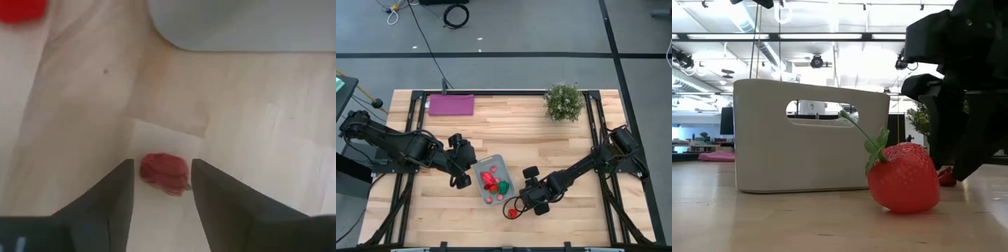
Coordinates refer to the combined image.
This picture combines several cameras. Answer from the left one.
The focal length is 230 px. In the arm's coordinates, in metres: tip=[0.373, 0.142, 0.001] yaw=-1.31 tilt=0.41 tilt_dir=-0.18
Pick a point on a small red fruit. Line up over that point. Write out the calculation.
Small red fruit: pixel (163, 173)
Where the gripper would land: (162, 163)
Gap right in the image ≈ 0.002 m
Gap up in the image ≈ -0.006 m
Image right, in the arm's axes = (cos(yaw), sin(yaw)) = (cos(-1.31), sin(-1.31)) = (0.258, -0.966)
Image up, in the arm's axes = (-sin(yaw), cos(yaw)) = (0.966, 0.258)
Move = gap right × image right + gap up × image up = 0.002 × (0.258, -0.966) + (-0.006) × (0.966, 0.258) = (-0.005, -0.003) m
Goal = tip + move = (0.373, 0.142) + (-0.005, -0.003) = (0.368, 0.139) m
Distance to move = √((-0.005)² + (-0.003)²) = 0.006 m
Lined up before the move (within 0.02 m)? 0.006 < 0.02, so yes
